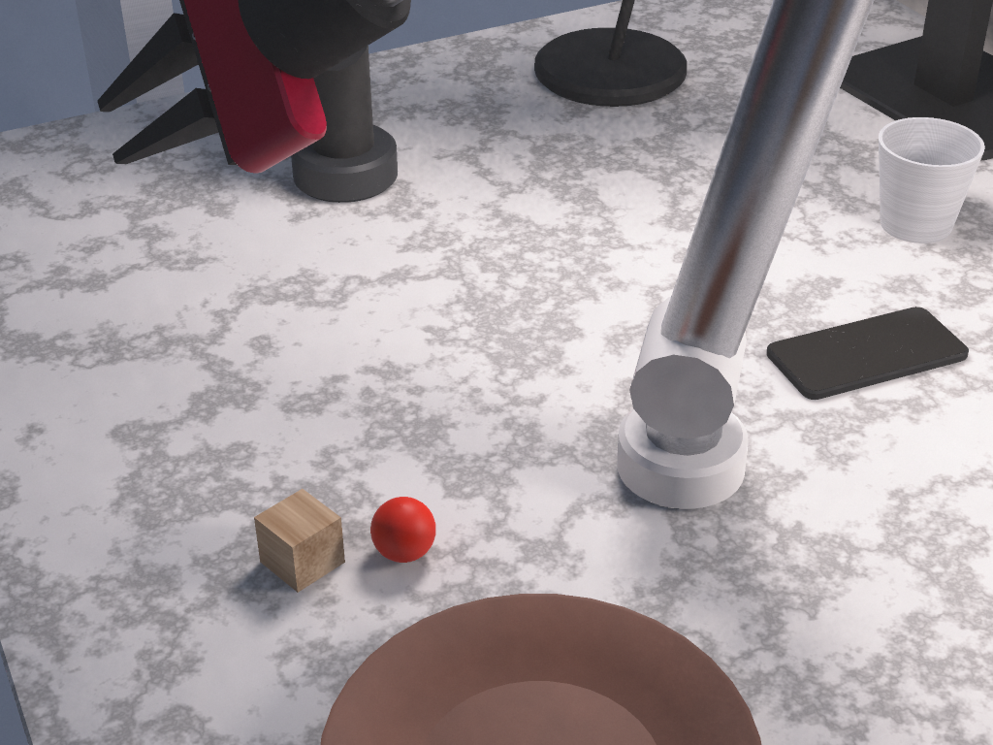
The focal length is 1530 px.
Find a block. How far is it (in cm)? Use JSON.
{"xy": [300, 539], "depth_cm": 94.7}
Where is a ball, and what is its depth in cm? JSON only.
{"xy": [402, 529], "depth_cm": 95.9}
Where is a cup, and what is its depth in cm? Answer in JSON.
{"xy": [920, 187], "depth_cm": 124.8}
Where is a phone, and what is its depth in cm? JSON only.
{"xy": [866, 352], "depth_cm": 115.1}
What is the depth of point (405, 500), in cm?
97.2
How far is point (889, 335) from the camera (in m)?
1.17
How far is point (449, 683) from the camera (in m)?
0.89
